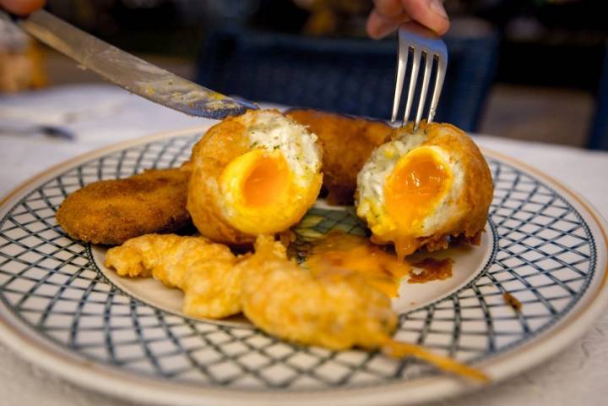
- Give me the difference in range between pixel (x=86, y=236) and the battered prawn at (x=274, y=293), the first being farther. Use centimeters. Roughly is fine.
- 6 centimetres
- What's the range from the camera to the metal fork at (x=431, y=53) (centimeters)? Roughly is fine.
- 41 centimetres
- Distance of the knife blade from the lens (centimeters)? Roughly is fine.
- 41 centimetres
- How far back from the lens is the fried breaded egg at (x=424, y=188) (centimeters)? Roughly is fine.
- 38 centimetres
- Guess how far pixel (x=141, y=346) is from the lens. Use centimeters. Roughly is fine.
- 31 centimetres
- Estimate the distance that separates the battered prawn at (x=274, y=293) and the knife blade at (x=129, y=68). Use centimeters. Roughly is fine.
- 15 centimetres
